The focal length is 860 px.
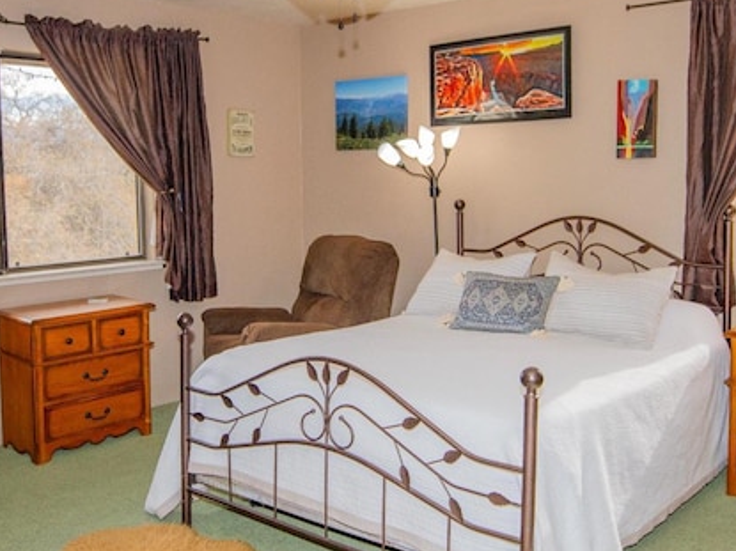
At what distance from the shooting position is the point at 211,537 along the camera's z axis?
339 cm

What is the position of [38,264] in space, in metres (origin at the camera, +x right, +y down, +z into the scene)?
(-1.84, -0.06, 4.77)

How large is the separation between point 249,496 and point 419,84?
3.01 meters

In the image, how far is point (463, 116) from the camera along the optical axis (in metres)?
5.22

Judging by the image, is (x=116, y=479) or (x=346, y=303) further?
(x=346, y=303)

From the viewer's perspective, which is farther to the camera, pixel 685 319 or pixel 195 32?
pixel 195 32

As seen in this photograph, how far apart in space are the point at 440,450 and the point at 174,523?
132cm

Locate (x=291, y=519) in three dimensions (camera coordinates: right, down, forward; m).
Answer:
(-0.30, 0.97, 3.44)

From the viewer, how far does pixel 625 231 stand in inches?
182

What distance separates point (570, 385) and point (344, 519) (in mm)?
921

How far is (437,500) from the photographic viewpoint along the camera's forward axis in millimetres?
2769

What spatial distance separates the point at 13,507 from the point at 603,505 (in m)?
2.50

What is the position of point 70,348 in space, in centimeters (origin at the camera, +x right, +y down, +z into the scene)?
(-152, 37, 439)

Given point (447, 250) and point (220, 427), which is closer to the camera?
point (220, 427)

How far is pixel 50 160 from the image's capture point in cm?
478

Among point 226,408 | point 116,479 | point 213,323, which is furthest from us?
point 213,323

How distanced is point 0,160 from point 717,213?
3694 millimetres

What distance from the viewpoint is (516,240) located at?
5.03 meters

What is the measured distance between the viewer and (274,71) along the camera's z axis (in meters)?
5.86

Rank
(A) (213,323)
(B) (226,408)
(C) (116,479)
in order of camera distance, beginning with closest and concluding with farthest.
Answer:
(B) (226,408) → (C) (116,479) → (A) (213,323)

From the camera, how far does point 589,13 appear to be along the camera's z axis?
464 cm

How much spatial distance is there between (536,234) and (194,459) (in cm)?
245

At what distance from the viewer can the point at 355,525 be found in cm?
299
